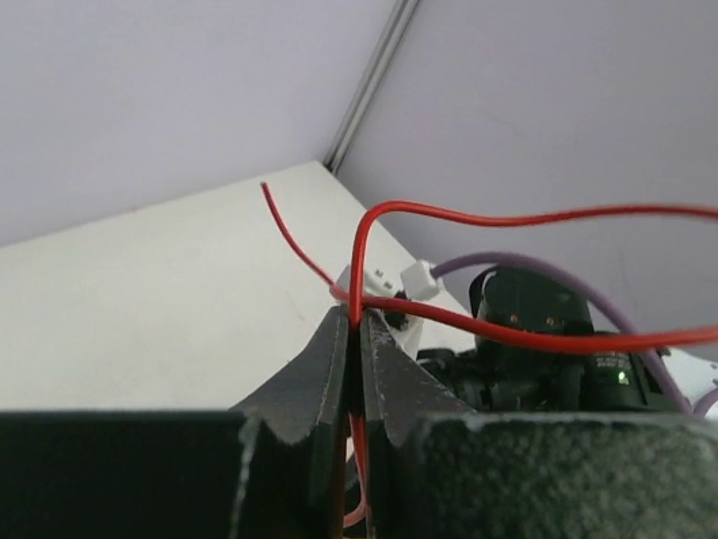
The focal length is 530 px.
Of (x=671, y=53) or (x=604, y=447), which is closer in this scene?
(x=604, y=447)

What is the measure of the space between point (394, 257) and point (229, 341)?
1.210 feet

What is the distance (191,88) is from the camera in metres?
0.716

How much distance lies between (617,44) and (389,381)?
2.587 ft

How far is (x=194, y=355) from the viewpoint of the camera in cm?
69.6

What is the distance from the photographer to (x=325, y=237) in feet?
3.080

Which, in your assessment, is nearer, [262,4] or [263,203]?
[262,4]

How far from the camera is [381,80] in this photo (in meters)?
0.979

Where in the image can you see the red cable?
[561, 213]

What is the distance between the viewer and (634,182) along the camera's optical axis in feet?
2.503

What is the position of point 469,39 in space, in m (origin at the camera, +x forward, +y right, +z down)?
(0.848, 0.179, -0.372)

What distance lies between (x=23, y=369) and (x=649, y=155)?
84.6 centimetres

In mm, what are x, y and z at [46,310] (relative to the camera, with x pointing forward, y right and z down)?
(654, -386, 51)

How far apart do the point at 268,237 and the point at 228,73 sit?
10.51 inches

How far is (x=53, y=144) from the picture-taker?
626 millimetres

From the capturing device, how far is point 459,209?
96.9cm

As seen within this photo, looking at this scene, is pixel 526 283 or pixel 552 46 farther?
pixel 552 46

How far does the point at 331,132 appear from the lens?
1.047m
